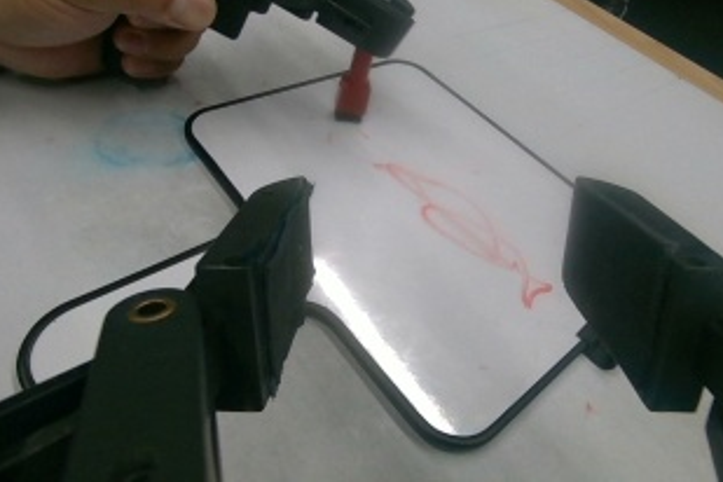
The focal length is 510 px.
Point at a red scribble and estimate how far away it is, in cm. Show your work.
Pixel: (459, 221)
Edges: (393, 165), (544, 291)
Span in the image = √((544 - 393)² + (291 - 165)²) = 197 px
Real span ≈ 9.6 cm
Distance from the camera = focal length · real span / span in the image = 510 · 9.6 / 197 = 24.9 cm
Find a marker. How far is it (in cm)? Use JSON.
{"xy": [354, 87], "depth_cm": 26.4}
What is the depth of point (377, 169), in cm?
25.7
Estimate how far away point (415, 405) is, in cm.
17.5
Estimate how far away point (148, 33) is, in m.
0.24
